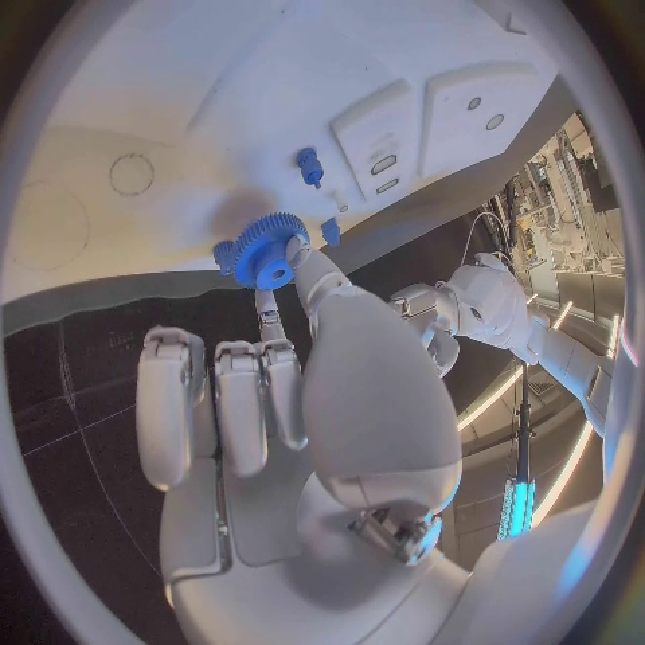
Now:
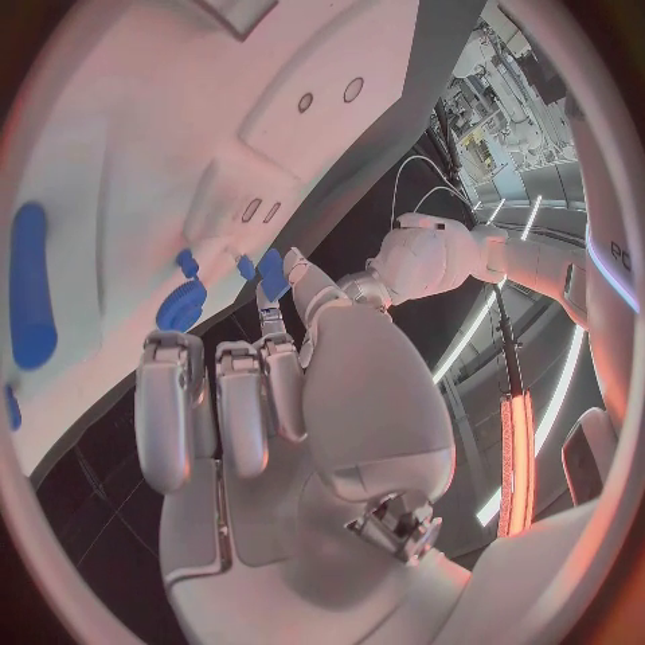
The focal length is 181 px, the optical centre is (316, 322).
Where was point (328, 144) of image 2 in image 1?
[451, 156]
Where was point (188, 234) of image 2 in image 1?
[336, 130]
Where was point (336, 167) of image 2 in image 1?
[435, 185]
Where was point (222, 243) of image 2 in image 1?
[333, 183]
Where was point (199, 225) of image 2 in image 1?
[351, 130]
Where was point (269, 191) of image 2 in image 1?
[400, 161]
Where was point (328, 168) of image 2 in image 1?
[432, 181]
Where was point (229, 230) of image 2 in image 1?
[356, 169]
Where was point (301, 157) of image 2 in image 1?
[435, 150]
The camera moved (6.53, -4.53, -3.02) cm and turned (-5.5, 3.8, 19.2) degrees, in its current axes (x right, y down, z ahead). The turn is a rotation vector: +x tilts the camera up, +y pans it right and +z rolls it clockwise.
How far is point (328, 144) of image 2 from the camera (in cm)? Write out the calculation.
In image 1: (451, 156)
Lens distortion: too large to triangulate
Depth by eye ≈ 14.9 cm
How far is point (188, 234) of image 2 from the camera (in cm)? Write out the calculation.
In image 1: (336, 130)
Lens distortion: too large to triangulate
Depth by eye ≈ 10.4 cm
